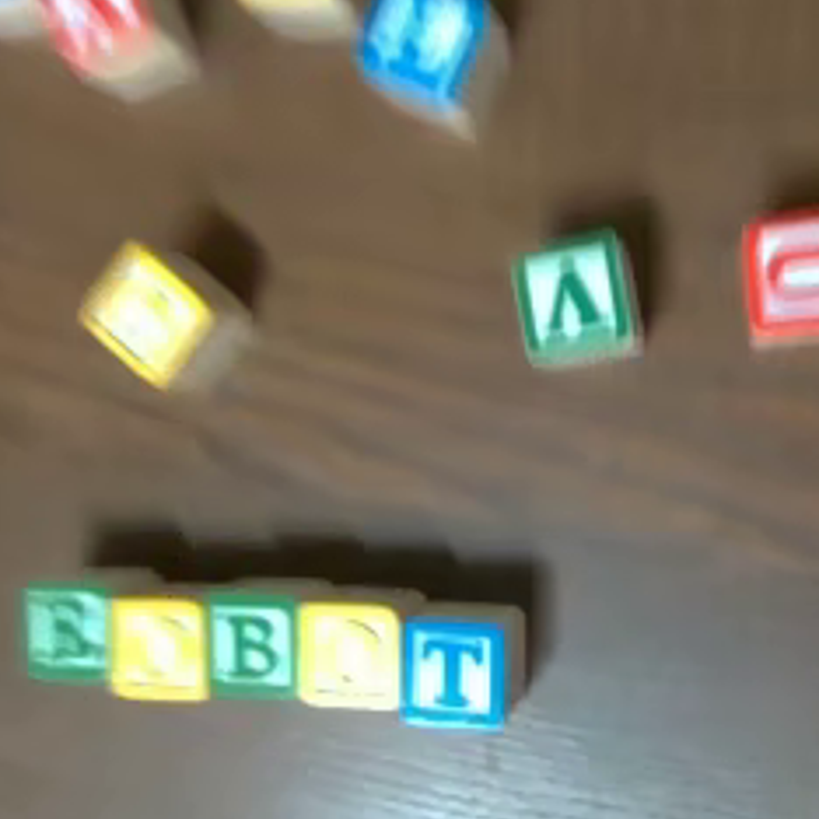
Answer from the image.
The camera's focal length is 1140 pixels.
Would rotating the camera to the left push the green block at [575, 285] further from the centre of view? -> yes
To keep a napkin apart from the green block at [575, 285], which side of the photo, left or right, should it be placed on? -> left
